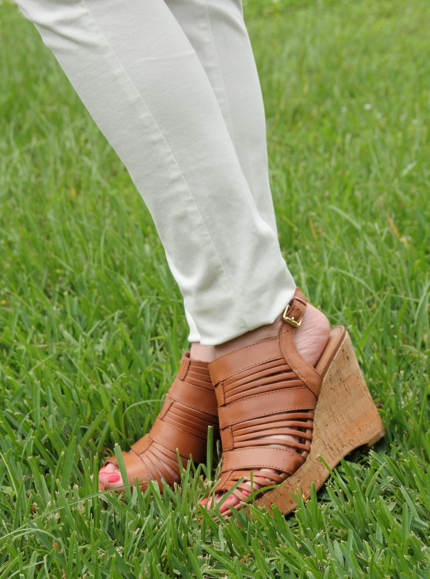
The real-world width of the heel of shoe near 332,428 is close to 61 mm.
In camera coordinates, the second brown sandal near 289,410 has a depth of 999 mm.
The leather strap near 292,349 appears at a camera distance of 1008 mm.
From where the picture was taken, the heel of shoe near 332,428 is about 1022 mm away.
